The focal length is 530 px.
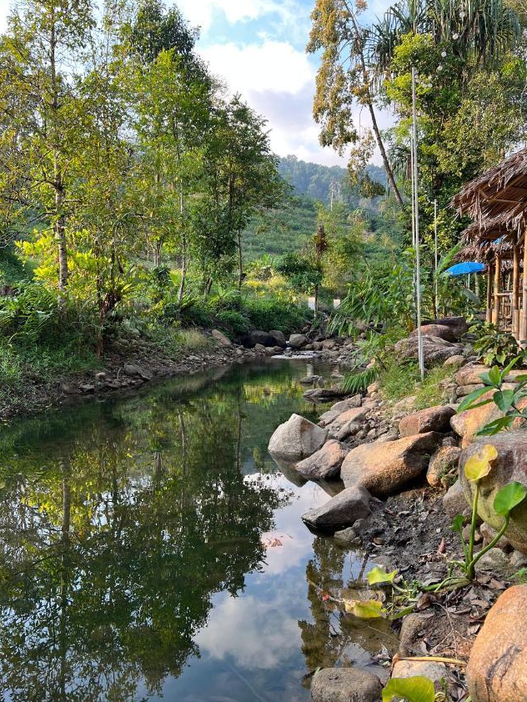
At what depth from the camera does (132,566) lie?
388 cm

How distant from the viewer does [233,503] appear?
5.16 metres

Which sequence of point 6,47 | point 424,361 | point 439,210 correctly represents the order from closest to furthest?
1. point 424,361
2. point 6,47
3. point 439,210

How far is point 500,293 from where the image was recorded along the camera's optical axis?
34.6 ft

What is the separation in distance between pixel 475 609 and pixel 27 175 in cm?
1043

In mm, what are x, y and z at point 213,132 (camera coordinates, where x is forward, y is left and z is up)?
(18374, 1720, 7547)

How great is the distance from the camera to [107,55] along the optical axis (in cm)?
1068

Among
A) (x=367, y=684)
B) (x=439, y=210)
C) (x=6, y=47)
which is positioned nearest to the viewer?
(x=367, y=684)

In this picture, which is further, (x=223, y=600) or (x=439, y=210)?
(x=439, y=210)

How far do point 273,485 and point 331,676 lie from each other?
3.10m

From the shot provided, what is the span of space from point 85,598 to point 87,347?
836 cm

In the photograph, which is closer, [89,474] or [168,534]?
[168,534]

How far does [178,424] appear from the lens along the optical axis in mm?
8503

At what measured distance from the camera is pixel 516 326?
337 inches

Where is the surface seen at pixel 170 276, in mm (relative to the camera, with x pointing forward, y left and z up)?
(17837, 3136, 2514)

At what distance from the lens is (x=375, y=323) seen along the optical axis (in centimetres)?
916

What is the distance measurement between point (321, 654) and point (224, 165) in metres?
19.8

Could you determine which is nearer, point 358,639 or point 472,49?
point 358,639

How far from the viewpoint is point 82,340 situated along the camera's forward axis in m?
11.0

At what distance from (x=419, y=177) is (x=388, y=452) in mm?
13580

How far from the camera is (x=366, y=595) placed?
11.4 feet

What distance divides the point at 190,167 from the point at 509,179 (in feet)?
38.8

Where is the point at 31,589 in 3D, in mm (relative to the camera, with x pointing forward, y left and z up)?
(3596, 1589, -1629)
